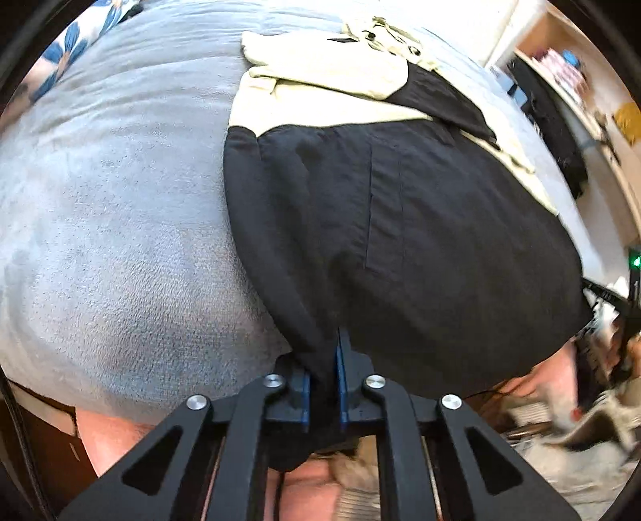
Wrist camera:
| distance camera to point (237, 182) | 137 millimeters |
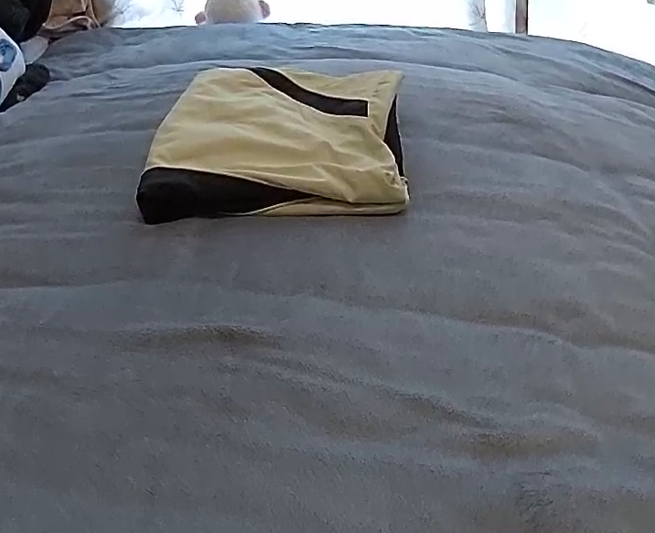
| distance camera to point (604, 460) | 305 millimeters |
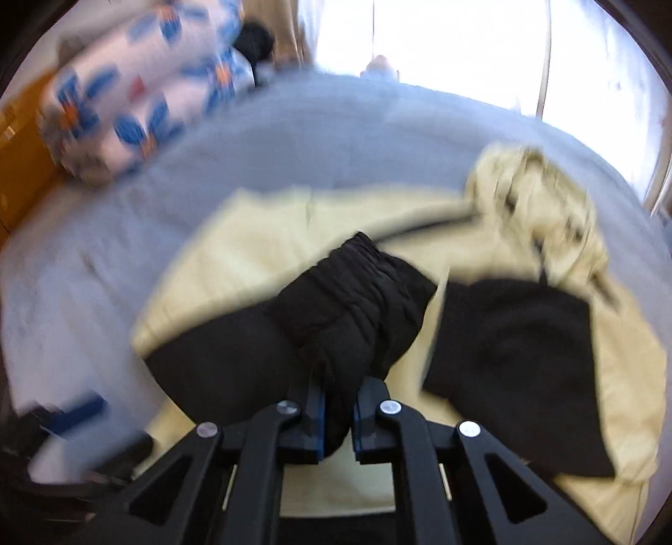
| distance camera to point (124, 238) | 291 millimeters |
